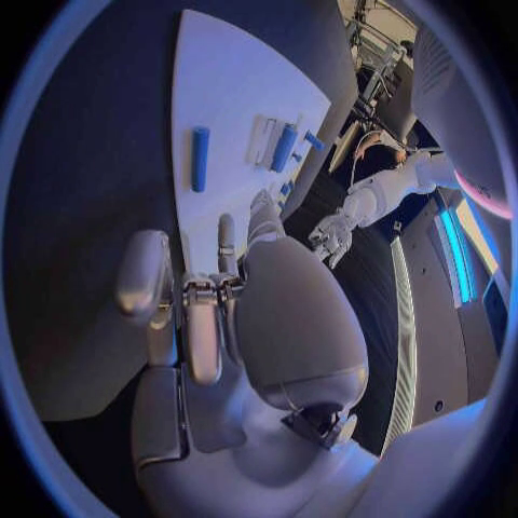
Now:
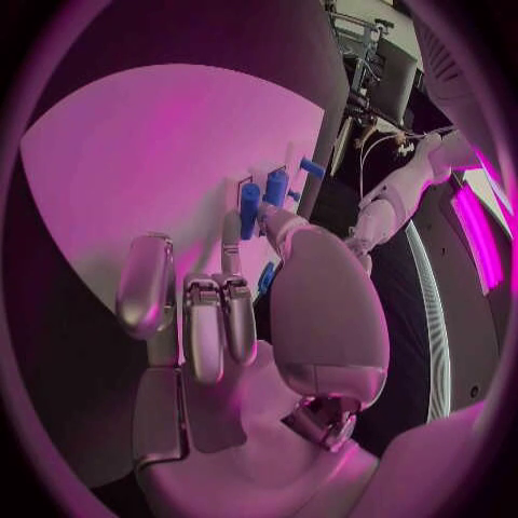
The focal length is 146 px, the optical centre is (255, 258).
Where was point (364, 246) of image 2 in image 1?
[347, 224]
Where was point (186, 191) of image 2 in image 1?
[238, 107]
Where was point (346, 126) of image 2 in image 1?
[351, 130]
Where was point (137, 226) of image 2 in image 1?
[209, 108]
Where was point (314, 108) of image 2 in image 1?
[323, 96]
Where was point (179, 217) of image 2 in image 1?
[229, 121]
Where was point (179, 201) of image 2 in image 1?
[233, 110]
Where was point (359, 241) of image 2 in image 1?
[343, 218]
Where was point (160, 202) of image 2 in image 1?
[224, 103]
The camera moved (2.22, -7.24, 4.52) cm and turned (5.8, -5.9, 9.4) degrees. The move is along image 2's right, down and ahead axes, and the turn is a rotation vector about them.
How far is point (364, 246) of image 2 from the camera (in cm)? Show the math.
Match in image 1: (347, 224)
Lens distortion: too large to triangulate
Estimated depth ≈ 30.8 cm
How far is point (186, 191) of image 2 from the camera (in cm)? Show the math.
Match in image 1: (238, 107)
Lens distortion: too large to triangulate
Estimated depth ≈ 8.6 cm
